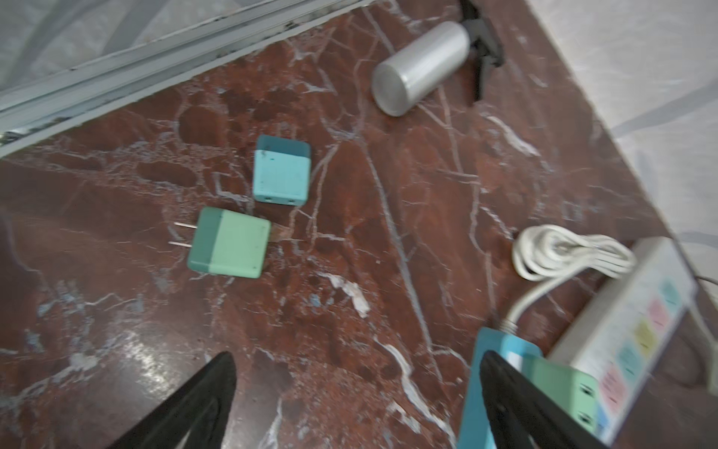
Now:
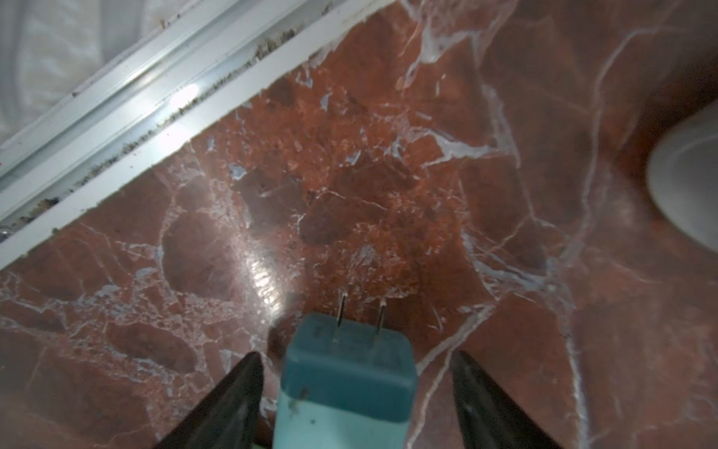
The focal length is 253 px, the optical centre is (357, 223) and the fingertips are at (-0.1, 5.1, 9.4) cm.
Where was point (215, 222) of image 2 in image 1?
[209, 110]
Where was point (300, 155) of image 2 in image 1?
[250, 86]
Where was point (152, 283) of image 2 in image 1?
[170, 139]
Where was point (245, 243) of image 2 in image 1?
[225, 120]
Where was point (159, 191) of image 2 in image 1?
[177, 96]
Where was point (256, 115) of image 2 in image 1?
[229, 69]
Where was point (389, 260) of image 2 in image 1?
[294, 127]
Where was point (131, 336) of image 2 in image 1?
[153, 169]
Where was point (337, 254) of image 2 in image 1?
[271, 125]
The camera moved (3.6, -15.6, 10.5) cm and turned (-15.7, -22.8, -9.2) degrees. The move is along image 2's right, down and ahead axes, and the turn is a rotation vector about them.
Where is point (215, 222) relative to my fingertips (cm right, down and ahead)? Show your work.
Match in image 1: (209, 110)
Lens distortion: small, but non-square pixels can throw off triangulation
Depth: about 9.8 cm
Right of the camera = (x - centre x) * depth / focal length = (215 - 357) * 9.8 / 253 = -5.5 cm
Down from the camera = (y - centre y) * depth / focal length = (222 - 223) * 9.8 / 253 = 0.0 cm
From the fingertips = (right, down, depth) - fingertips = (-5.5, 0.0, 9.8) - (-0.1, 5.1, 9.4) = (-5.4, -5.1, 0.4) cm
Between the fingers? no
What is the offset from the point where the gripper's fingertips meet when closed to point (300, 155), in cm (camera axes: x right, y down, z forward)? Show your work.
Match in image 1: (250, 86)
Lens distortion: small, but non-square pixels can throw off triangulation
Depth: about 9.4 cm
Right of the camera: about -2.1 cm
Down from the camera: about -2.3 cm
From the fingertips = (right, down, depth) - fingertips = (-2.1, -2.3, 9.4) - (-0.1, 5.1, 9.4) = (-2.0, -7.4, 0.0) cm
Between the fingers? no
